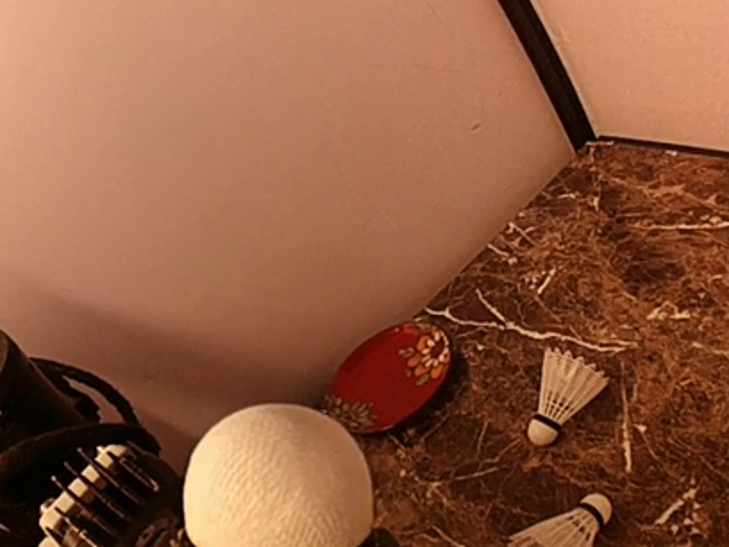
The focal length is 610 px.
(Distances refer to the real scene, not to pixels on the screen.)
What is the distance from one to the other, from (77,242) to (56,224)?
0.030 meters

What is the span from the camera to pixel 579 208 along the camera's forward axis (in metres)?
0.739

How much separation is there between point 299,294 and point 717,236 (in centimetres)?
48.0

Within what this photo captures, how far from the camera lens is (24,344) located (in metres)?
0.595

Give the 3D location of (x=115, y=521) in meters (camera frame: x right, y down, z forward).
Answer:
(-0.059, 0.062, 0.133)

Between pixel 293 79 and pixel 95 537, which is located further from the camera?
pixel 293 79

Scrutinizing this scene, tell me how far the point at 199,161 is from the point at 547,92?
0.517 m

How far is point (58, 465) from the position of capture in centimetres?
14.4

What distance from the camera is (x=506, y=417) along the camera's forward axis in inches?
22.19

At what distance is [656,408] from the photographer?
1.557ft

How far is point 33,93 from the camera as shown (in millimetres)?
542

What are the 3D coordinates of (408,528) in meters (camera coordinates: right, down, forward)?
(0.044, 0.228, 0.521)

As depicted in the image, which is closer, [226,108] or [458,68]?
[226,108]

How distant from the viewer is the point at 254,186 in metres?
0.679

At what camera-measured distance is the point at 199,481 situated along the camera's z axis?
7.8cm

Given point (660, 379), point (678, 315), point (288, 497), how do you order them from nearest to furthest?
point (288, 497), point (660, 379), point (678, 315)

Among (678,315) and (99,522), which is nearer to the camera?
(99,522)

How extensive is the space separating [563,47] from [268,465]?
842mm

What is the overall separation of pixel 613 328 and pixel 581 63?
0.408m

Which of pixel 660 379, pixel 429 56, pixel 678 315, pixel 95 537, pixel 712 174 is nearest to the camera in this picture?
pixel 95 537

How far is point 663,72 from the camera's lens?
0.673m

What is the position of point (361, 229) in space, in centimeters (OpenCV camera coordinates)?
(-0.3, -5.4, 75.5)

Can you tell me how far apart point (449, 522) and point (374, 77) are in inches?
19.84
